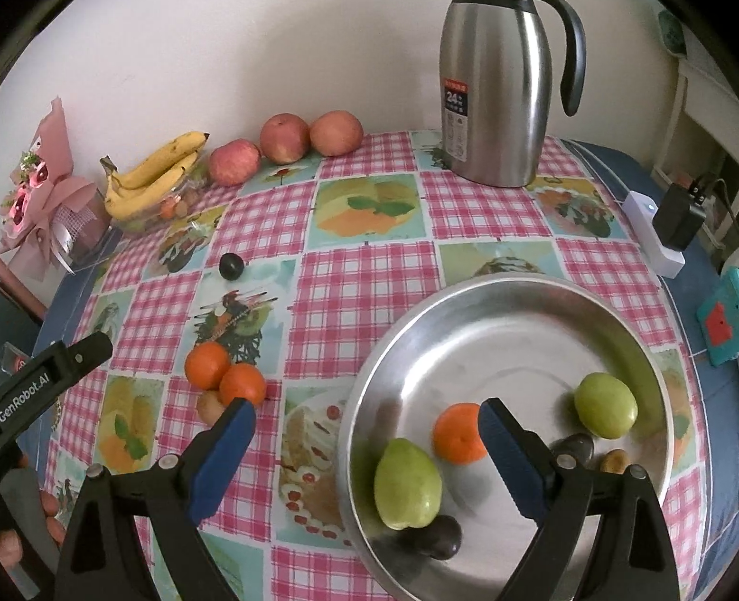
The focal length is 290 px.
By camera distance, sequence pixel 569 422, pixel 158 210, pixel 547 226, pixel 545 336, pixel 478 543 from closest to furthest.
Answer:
pixel 478 543
pixel 569 422
pixel 545 336
pixel 547 226
pixel 158 210

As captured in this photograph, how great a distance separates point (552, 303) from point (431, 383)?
0.108 m

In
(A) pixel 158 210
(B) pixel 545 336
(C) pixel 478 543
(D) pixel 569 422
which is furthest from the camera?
(A) pixel 158 210

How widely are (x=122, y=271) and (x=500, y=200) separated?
52.7 centimetres

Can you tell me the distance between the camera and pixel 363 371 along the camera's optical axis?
16.7 cm

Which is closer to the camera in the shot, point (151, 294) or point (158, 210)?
point (151, 294)

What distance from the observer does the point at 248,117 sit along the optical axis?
0.367 meters

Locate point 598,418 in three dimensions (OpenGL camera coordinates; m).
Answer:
(0.145, -0.071, -0.129)

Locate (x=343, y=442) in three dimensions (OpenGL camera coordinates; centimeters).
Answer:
(-1.4, -7.7, -14.5)

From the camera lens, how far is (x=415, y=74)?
327 mm

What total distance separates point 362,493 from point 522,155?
34.1 cm

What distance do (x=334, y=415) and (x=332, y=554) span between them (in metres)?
0.099

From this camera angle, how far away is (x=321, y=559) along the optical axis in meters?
0.129

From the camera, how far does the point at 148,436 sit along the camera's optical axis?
0.187m

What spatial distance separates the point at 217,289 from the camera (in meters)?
0.269

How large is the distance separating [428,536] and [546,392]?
0.124m

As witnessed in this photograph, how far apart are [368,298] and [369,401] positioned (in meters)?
0.094

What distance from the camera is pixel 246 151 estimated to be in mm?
352

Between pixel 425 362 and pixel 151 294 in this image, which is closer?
pixel 425 362

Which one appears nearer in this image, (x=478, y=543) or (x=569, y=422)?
(x=478, y=543)

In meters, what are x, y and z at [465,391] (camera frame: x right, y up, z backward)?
(0.065, -0.060, -0.181)

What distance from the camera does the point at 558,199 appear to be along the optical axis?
273 millimetres

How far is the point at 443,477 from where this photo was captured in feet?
0.499
